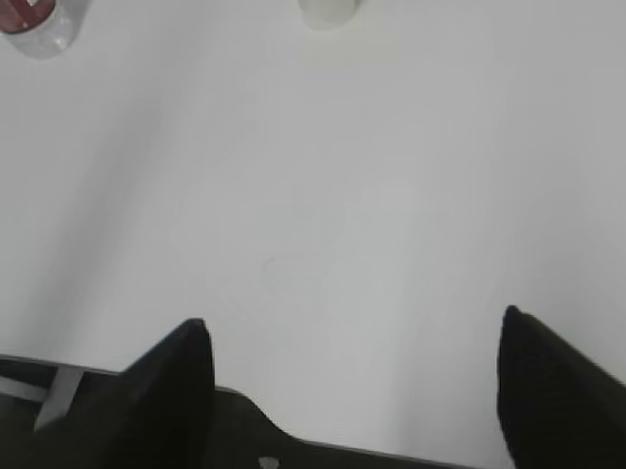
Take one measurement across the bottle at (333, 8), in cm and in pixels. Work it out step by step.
Physical span ≈ 5.3 cm
Edges: (301, 8), (356, 8)
Apparent span = 356 − 301 = 55 px
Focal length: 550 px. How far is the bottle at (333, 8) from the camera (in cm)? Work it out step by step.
Depth = focal length × physical span ÷ apparent span = 550 × 5.3 ÷ 55 = 53.0 cm
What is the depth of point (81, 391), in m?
0.392
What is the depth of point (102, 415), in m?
0.080
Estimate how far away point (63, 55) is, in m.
0.568
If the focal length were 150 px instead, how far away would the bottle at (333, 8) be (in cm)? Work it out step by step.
Depth = focal length × physical span ÷ apparent span = 150 × 5.3 ÷ 55 = 14.5 cm
